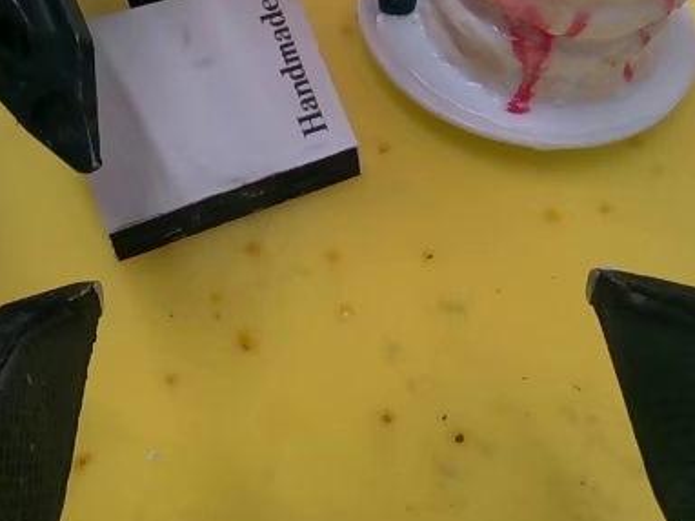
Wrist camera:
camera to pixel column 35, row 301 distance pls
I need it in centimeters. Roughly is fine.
Roughly 8 centimeters from the viewpoint.

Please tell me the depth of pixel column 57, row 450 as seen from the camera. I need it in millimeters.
I'd estimate 83 millimeters.

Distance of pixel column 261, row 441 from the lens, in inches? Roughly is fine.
Approximately 8 inches.

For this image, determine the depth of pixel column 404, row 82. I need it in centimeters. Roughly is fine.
I'd estimate 25 centimeters.

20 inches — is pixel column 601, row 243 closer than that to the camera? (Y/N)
Y

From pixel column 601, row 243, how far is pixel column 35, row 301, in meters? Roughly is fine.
Somewhere around 0.19 meters.

